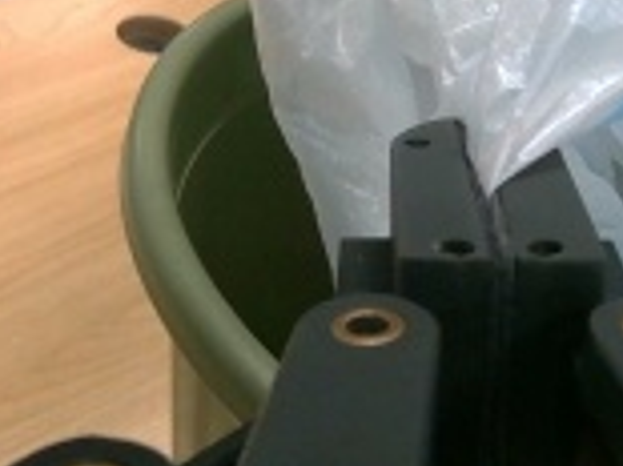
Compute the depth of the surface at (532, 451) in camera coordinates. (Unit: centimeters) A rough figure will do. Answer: 9 cm
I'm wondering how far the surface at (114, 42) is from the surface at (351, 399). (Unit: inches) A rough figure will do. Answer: 21 in
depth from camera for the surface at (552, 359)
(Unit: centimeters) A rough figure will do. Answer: 9 cm
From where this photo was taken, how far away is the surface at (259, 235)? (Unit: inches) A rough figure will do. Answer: 11 in
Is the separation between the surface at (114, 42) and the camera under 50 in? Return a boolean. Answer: true
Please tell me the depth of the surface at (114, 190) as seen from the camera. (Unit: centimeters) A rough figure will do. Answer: 47 cm
